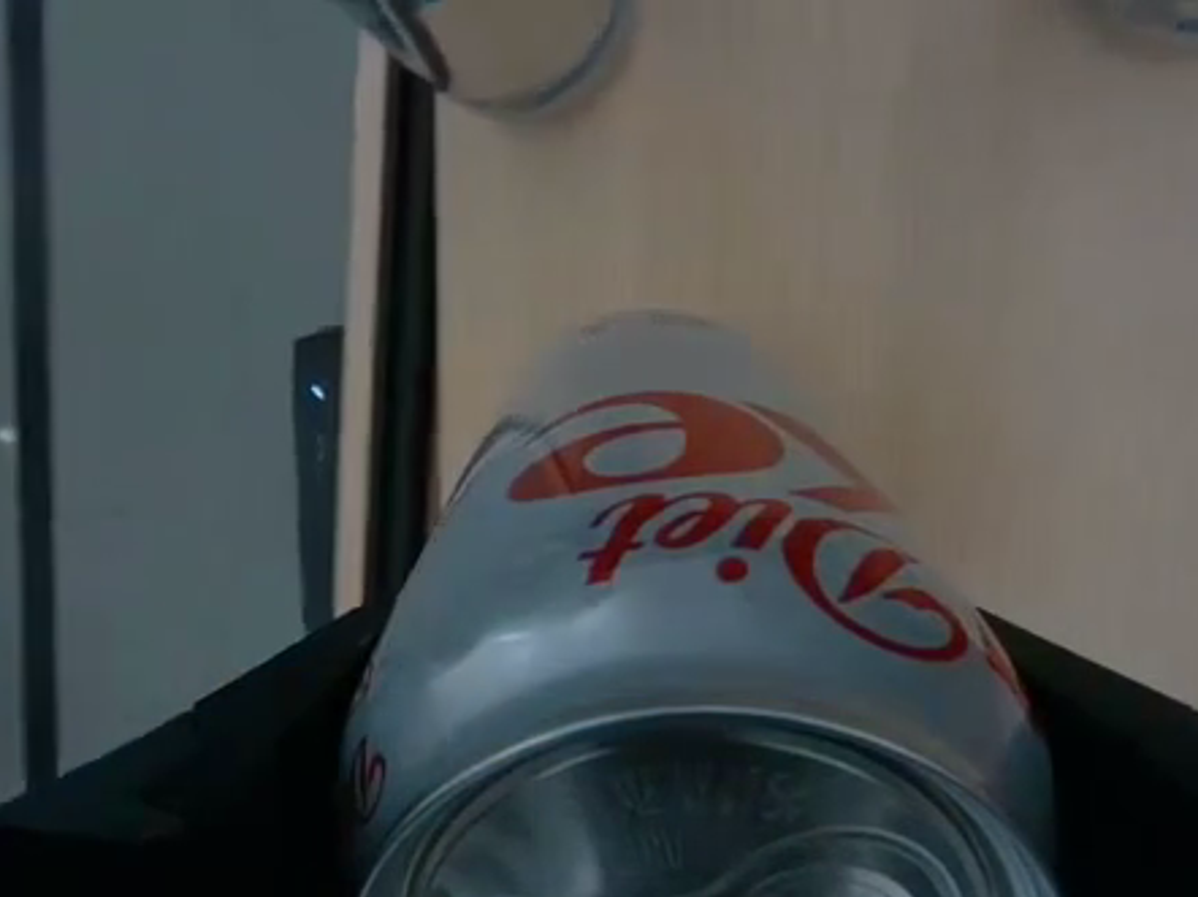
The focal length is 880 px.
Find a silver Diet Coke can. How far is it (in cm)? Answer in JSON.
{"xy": [700, 757], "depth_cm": 5.5}
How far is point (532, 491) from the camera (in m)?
0.08
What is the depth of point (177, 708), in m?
1.38
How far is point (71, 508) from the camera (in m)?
1.38
